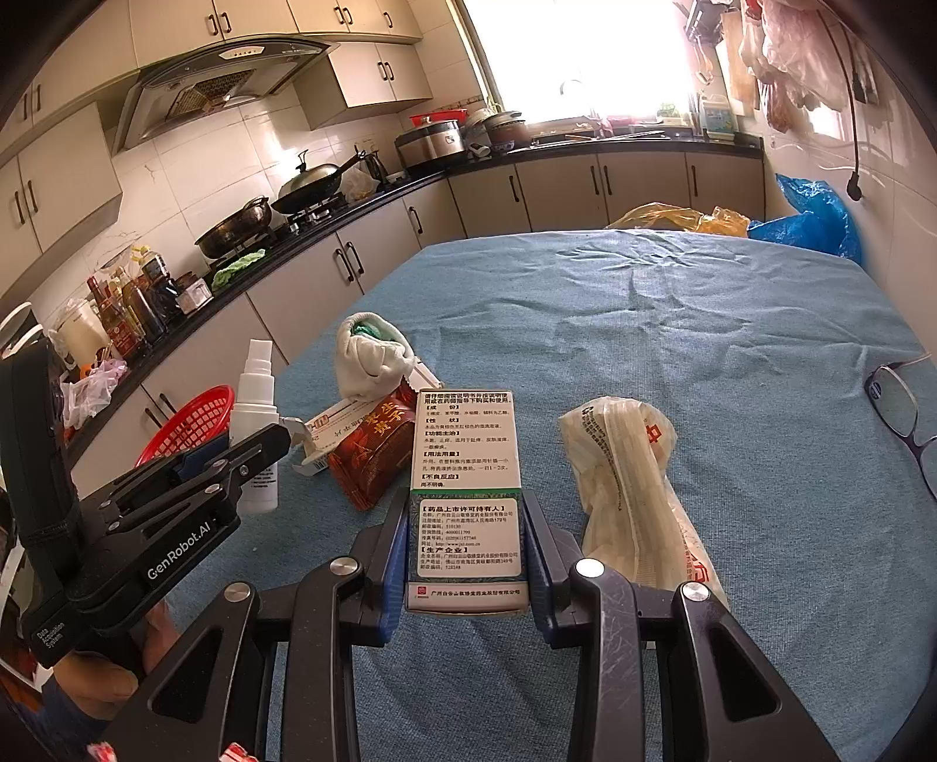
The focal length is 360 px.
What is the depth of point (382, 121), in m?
1.66
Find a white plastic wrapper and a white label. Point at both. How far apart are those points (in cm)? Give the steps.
White plastic wrapper: at (619, 443), depth ≈ 13.9 cm
White label: at (467, 538), depth ≈ 9.8 cm
Offset across the image ≈ 6.8 cm
Depth offset = 13.9 - 9.8 = 4.1 cm
Distance = √(offset across the image² + depth offset²) = √(6.8² + 4.1²) = 7.9 cm
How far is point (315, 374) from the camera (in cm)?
34.1
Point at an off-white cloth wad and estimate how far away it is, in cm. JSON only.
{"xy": [372, 366], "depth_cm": 22.8}
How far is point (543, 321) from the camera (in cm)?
29.5
